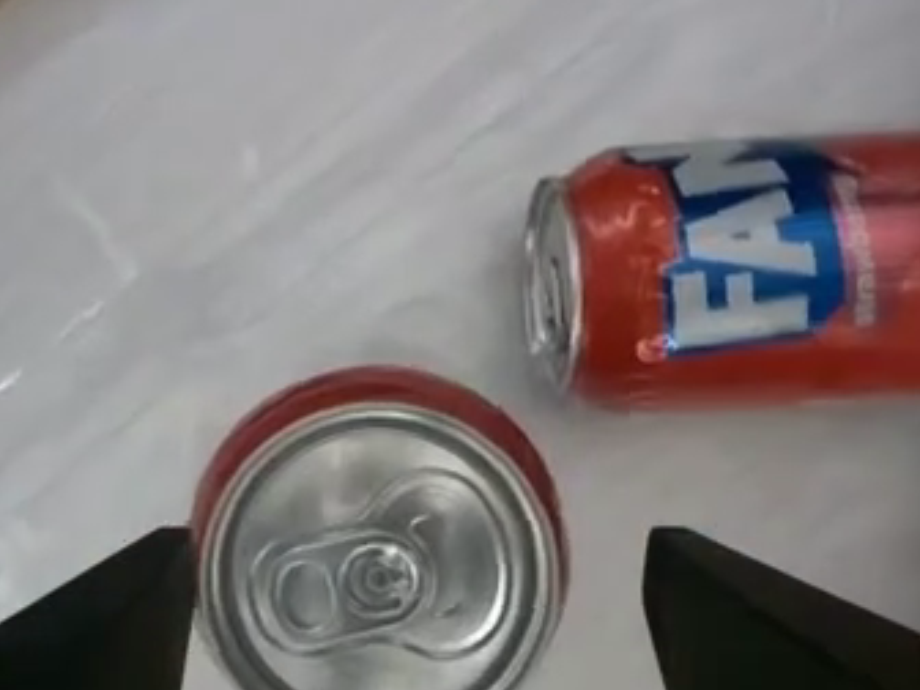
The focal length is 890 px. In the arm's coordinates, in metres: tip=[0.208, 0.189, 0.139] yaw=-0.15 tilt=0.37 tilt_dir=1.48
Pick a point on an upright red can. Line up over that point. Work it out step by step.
Upright red can: pixel (381, 565)
Spot straight below the gripper: (402, 538)
Error right in the image ≈ -0.004 m
Error up in the image ≈ -0.004 m
Image right, in the arm's axes = (cos(yaw), sin(yaw)) = (cos(-0.15), sin(-0.15)) = (0.989, -0.149)
Image up, in the arm's axes = (-sin(yaw), cos(yaw)) = (0.149, 0.989)
Move = error right * image right + error up * image up = -0.004 * (0.989, -0.149) + (-0.004) * (0.149, 0.989) = (-0.005, -0.003) m
New position = tip + move = (0.208, 0.189) + (-0.005, -0.003) = (0.203, 0.186) m
Distance to move = sqrt((-0.005)^2 + (-0.003)^2) = 0.006 m
Lined up to begin with (within 0.02 m)? 0.006 < 0.02, so yes
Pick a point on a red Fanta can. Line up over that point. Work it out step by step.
Red Fanta can: pixel (831, 264)
Spot straight below the gripper: (402, 538)
Error right in the image ≈ 0.094 m
Error up in the image ≈ 0.052 m
Image right, in the arm's axes = (cos(yaw), sin(yaw)) = (cos(-0.15), sin(-0.15)) = (0.989, -0.149)
Image up, in the arm's axes = (-sin(yaw), cos(yaw)) = (0.149, 0.989)
Move = error right * image right + error up * image up = 0.094 * (0.989, -0.149) + 0.052 * (0.149, 0.989) = (0.101, 0.037) m
New position = tip + move = (0.208, 0.189) + (0.101, 0.037) = (0.309, 0.226) m
Distance to move = sqrt(0.101^2 + 0.037^2) = 0.108 m
Lined up to begin with (within 0.02 m)? 0.108 >= 0.02, so no
